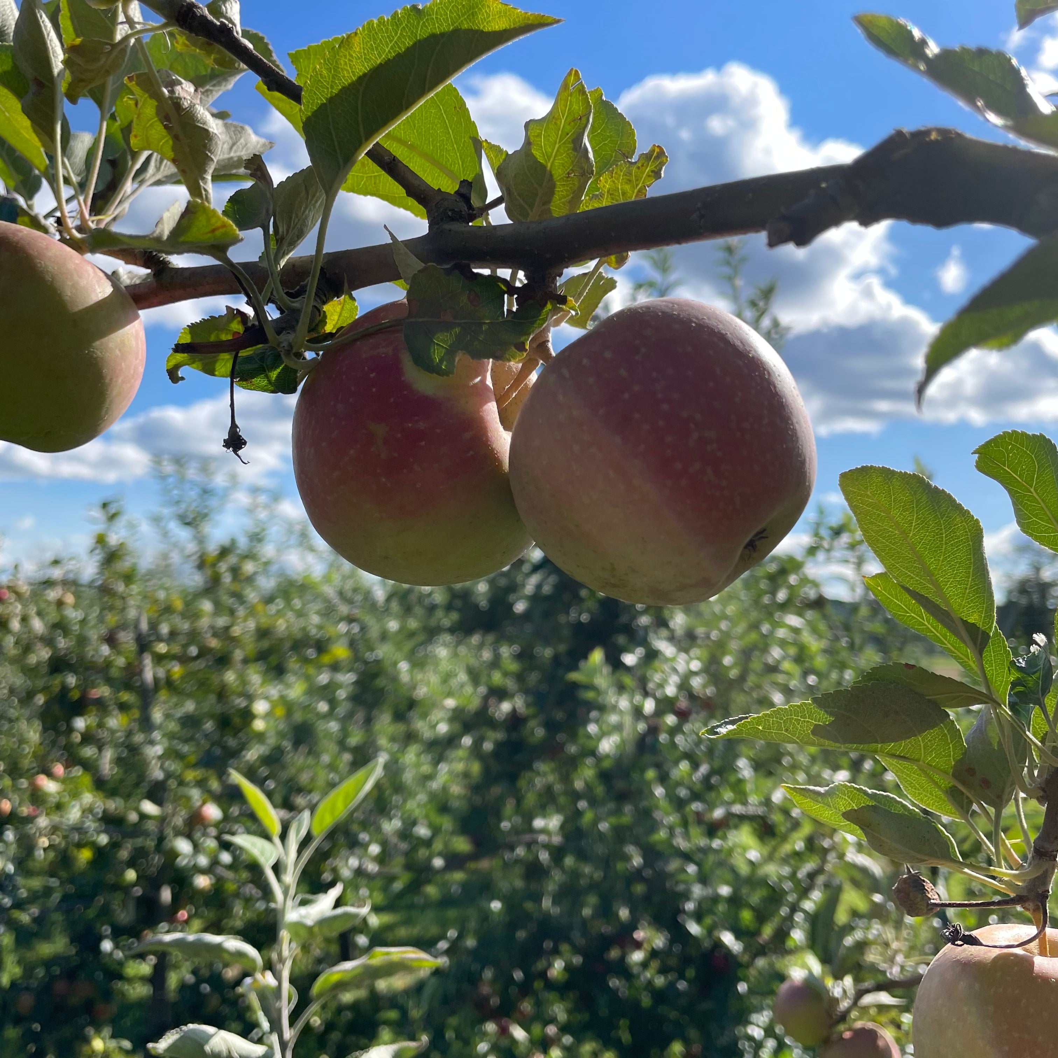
Please determine how far apart the green leaf located at <869, 733> and the small twig located at <233, 429> are. Answer: roughly 17.9 cm
Using depth, how far is the leaf stem located at <58, 153> from the spot at <447, 400>? Answer: Roughly 11.8 cm in a straight line.
What's the depth of the apple located at <663, 454> in this frame? Answer: Estimated at 28.1 cm.
Let me know the depth of the small twig located at <233, 429>. Answer: The small twig located at <233, 429> sits about 31.6 cm away.
What depth does the camera see the leaf stem located at <58, 153> at? Answer: I'd estimate 31.4 cm.
Give the depth of the green leaf located at <869, 733> relative to the camera. Answer: Roughly 31.1 cm.
What's the range from the camera to the spot at <737, 493>? Answer: Around 28.5 cm.
